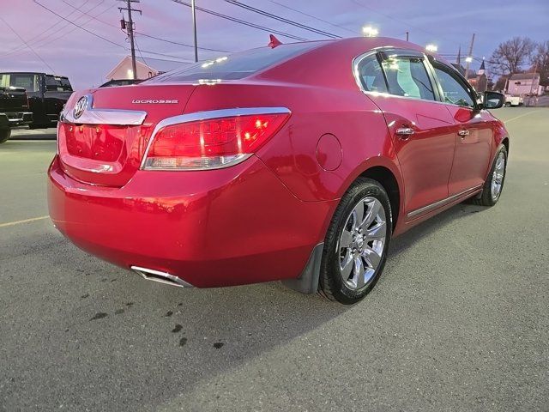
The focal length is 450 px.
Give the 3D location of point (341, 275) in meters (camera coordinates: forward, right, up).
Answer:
(2.66, 0.39, -0.41)

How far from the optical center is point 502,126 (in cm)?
497

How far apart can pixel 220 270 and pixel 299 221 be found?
468mm

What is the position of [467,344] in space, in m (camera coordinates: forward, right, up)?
(2.39, 1.02, -0.73)

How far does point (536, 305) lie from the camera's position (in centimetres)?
282

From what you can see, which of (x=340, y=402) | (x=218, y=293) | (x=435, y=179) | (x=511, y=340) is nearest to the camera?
(x=340, y=402)

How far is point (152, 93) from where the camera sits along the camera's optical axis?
2.22m

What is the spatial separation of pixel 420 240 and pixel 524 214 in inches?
67.6

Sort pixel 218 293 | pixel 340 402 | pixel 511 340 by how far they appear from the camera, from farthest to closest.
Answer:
pixel 218 293, pixel 511 340, pixel 340 402

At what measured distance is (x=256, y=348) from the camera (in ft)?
7.77

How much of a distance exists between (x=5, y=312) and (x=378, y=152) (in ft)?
7.93

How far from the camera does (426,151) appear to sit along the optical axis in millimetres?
3232

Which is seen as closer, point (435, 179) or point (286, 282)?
point (286, 282)

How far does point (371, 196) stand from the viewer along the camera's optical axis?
8.96 feet

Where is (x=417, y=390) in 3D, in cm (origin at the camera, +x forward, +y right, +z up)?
(204, 64, -83)

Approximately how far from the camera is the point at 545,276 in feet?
10.6

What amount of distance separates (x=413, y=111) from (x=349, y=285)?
4.25ft

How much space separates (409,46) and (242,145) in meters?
2.23

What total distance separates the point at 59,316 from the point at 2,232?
206 centimetres

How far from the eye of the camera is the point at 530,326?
2.57 m

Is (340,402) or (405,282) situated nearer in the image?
(340,402)

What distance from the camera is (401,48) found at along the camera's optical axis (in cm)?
346
